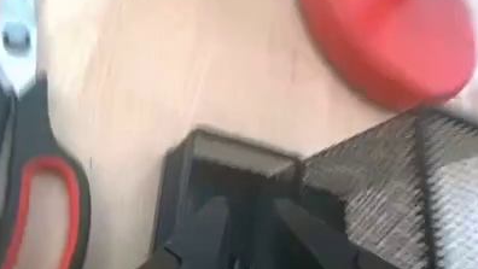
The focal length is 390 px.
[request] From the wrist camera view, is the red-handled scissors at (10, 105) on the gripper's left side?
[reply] yes
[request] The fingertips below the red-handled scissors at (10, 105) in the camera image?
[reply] yes
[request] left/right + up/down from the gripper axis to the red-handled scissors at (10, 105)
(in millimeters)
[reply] left: 92 millimeters, up: 21 millimeters
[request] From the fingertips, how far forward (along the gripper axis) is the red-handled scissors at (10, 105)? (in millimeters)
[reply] roughly 59 millimeters
